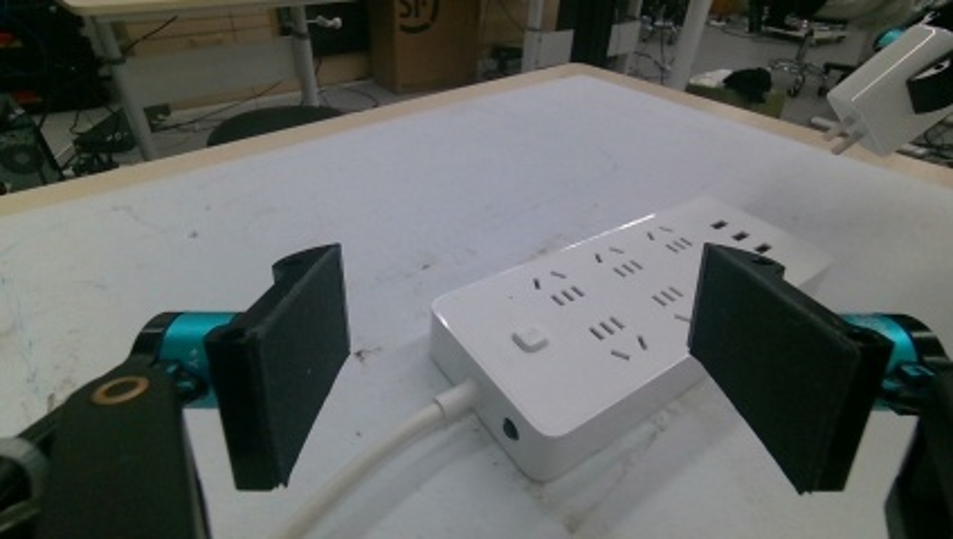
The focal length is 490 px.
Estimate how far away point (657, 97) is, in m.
0.587
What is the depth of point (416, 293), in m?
0.272
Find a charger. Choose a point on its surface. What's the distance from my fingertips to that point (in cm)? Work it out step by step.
Where the fingertips would meet: at (518, 301), depth ~ 11.4 cm
Charger: at (888, 90), depth ~ 25.3 cm
Ahead = object depth - fingertip depth = 25.3 - 11.4 = 13.9 cm
Right of the fingertips ~ 20.5 cm
Down from the fingertips ~ -10.1 cm
Total distance = sqrt(ahead**2 + right**2 + down**2) = sqrt(13.9**2 + 20.5**2 + (-10.1)**2) = 26.7 cm
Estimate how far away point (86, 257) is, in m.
0.282
